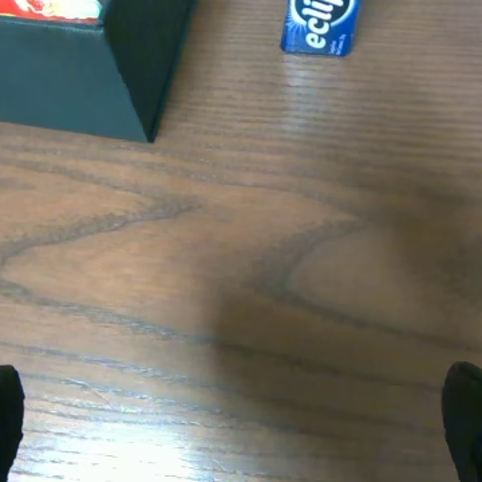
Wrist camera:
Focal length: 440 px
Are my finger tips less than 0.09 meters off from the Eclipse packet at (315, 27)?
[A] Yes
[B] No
[B]
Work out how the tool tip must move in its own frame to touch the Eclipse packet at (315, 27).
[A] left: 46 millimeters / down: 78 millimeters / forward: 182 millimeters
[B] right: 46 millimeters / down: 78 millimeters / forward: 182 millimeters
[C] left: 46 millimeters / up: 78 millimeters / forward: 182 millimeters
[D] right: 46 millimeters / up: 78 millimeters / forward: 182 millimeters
[D]
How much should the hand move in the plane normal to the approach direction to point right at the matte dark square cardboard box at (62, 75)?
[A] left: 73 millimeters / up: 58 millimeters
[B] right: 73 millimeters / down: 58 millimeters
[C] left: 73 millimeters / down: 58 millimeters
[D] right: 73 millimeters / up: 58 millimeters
[A]
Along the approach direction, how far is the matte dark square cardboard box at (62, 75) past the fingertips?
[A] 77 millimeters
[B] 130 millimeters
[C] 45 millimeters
[B]
